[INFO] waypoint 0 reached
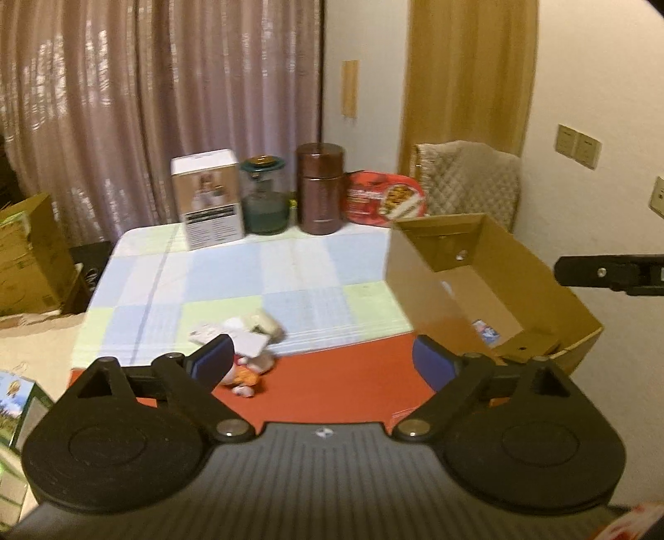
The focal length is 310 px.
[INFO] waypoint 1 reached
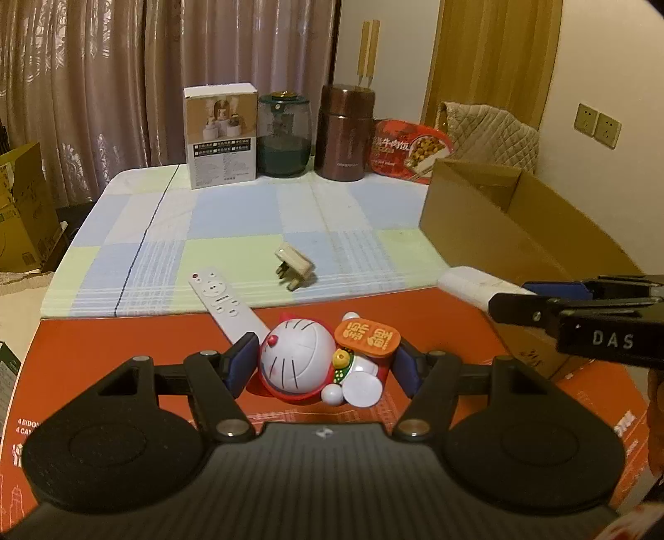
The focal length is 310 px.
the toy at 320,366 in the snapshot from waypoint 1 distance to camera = 0.13 meters.
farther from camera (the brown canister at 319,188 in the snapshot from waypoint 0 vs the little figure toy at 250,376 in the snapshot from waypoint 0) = The brown canister.
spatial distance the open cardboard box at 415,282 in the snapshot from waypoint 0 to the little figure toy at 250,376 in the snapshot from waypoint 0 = 0.27 meters.
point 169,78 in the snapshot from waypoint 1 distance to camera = 1.07 meters.
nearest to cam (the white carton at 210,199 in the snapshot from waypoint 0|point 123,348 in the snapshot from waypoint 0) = Point 123,348 in the snapshot from waypoint 0.
